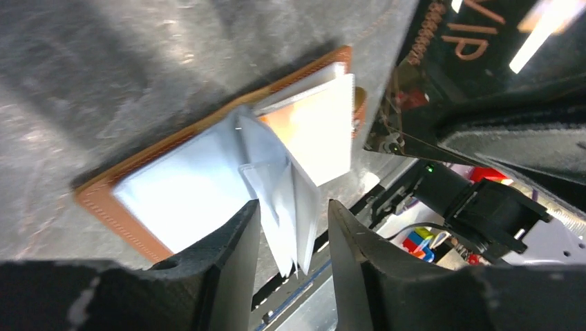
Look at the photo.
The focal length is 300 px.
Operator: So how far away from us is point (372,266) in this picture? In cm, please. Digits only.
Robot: 6.8
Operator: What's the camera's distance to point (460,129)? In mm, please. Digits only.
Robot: 96
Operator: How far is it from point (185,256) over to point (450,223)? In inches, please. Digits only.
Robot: 15.2
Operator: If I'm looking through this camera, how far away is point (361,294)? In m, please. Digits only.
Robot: 0.070
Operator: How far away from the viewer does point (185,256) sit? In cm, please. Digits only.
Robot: 7.7
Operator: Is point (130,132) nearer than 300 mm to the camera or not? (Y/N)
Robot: Y
